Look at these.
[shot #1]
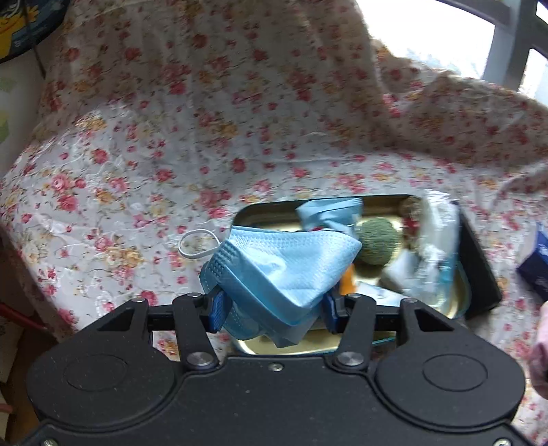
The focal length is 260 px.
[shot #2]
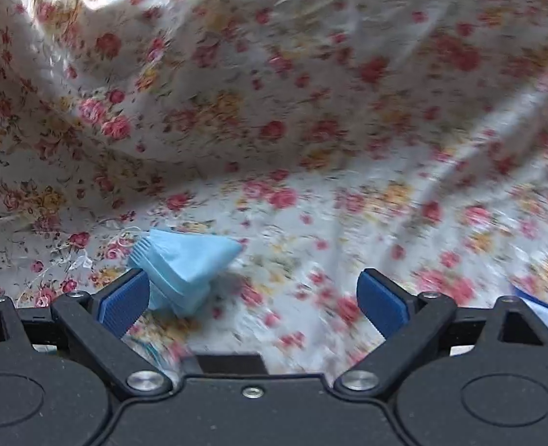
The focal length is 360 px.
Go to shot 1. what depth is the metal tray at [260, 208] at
About 0.351 meters

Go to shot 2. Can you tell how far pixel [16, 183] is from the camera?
About 0.302 meters

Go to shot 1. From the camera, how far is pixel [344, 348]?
About 0.066 meters

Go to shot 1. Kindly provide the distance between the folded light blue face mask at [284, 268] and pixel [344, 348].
About 0.062 meters

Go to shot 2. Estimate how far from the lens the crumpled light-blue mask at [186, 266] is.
About 0.253 meters

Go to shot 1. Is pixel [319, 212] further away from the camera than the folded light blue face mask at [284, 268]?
Yes

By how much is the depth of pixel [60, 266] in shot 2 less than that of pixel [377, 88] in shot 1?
0.085 meters

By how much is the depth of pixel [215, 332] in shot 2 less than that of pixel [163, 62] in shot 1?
0.045 meters

